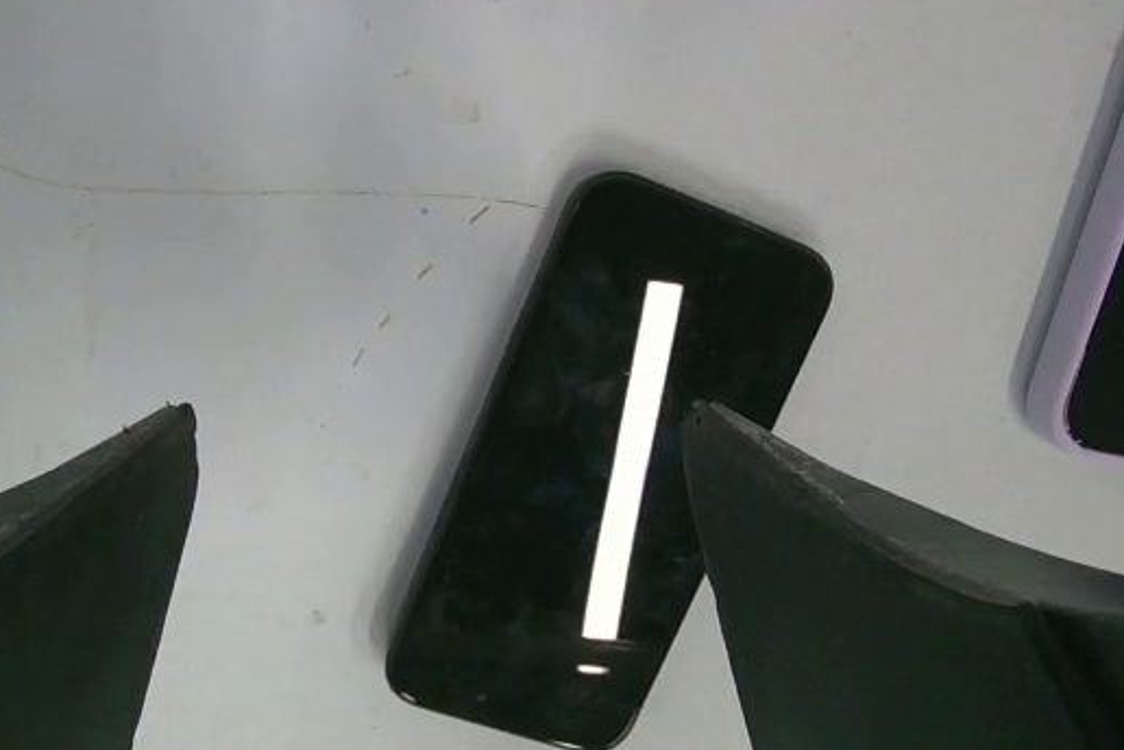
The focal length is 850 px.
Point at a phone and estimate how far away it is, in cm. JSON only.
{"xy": [560, 572], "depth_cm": 21.8}
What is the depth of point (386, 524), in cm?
22.0
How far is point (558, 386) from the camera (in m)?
0.209
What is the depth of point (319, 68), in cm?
19.8
